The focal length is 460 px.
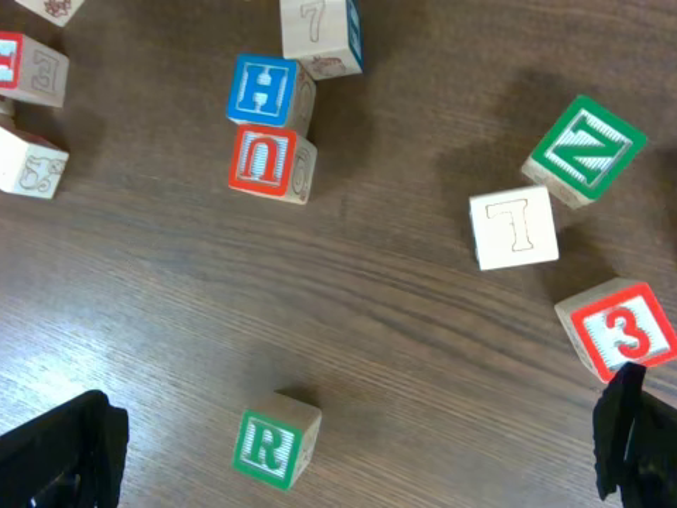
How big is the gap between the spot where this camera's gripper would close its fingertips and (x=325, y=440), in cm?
15.0

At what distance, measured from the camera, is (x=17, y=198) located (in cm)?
28.2

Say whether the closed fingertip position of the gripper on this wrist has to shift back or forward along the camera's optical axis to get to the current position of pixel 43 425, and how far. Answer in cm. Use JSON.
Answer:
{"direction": "back", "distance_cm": 2.2}

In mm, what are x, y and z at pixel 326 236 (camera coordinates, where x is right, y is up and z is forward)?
(-6, 9, 231)

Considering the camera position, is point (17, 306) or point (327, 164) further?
point (17, 306)

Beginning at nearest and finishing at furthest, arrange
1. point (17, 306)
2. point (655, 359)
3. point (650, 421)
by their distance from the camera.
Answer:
1. point (650, 421)
2. point (655, 359)
3. point (17, 306)

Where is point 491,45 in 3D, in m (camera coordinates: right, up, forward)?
(0.071, 0.096, 0.210)

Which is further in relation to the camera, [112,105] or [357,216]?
[112,105]

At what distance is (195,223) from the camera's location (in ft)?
0.819

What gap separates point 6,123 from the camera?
10.82 inches

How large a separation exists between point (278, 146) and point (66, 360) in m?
0.189

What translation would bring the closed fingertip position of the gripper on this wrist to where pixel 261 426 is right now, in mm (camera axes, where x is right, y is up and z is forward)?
(-35, -44, 113)

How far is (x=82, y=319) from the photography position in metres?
0.270

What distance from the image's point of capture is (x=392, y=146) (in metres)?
0.222

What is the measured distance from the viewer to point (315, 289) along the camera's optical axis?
0.763 ft

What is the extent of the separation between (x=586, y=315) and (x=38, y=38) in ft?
1.098

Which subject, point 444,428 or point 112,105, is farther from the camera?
point 112,105

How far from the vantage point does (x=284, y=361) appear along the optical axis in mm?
237

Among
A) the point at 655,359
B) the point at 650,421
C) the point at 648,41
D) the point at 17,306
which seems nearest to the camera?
the point at 650,421

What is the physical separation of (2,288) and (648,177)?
0.360m

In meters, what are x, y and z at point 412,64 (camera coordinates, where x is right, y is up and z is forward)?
(0.036, 0.091, 0.219)

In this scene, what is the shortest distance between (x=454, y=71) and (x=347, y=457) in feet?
0.640

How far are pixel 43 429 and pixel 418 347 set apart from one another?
0.563 feet

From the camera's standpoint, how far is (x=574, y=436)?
0.663 feet

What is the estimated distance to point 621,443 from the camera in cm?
8.4

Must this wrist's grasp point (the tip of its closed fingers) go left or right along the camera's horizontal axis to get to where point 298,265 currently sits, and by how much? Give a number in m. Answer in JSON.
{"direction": "left", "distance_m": 0.020}

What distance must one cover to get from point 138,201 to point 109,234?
0.091 ft
